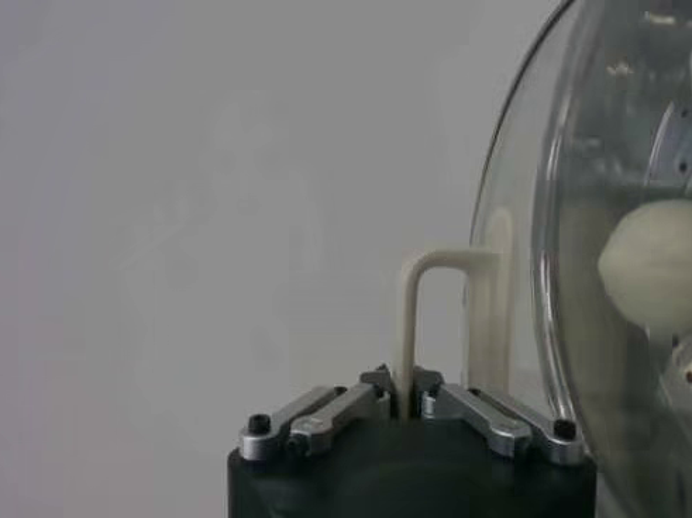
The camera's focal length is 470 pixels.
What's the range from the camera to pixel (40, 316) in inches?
19.5
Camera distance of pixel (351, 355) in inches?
19.0
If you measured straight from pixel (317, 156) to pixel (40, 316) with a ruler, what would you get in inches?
12.9
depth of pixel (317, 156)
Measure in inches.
18.8
